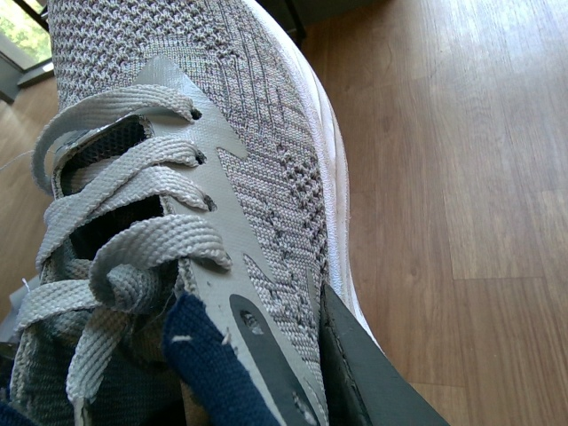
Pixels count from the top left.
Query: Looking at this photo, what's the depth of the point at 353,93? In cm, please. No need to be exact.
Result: 77 cm
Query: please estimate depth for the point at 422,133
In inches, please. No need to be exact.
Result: 26 in
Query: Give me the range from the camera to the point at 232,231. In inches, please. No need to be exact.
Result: 3 in
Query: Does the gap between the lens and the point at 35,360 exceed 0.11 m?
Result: nope
